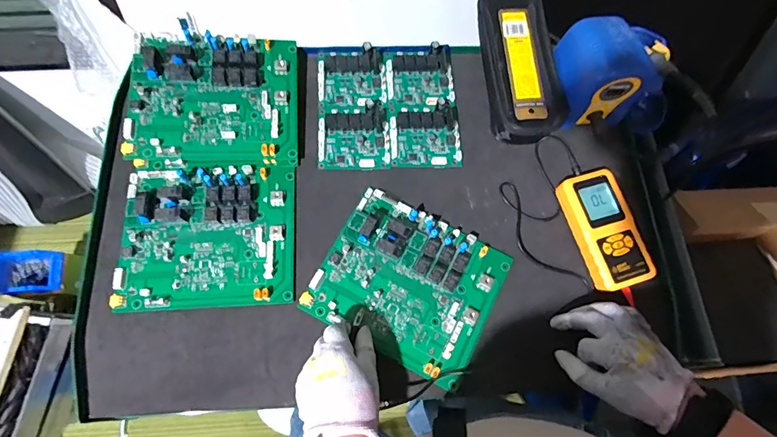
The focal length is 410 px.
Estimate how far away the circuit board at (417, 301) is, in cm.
48.0
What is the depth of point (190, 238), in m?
0.476
